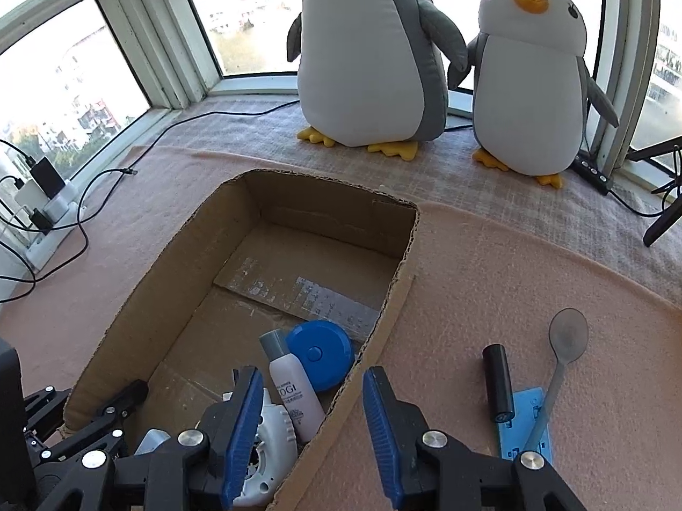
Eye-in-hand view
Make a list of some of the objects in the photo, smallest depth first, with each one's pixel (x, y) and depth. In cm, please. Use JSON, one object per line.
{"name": "black cylinder", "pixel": [499, 392], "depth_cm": 17.0}
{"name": "metal spoon", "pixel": [568, 329], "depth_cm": 18.5}
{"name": "white bottle", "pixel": [297, 393], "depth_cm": 18.8}
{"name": "blue round container", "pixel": [323, 348], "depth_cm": 21.6}
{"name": "black power adapter", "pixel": [42, 172], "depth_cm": 37.4}
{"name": "white power strip", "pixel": [38, 254], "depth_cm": 38.8}

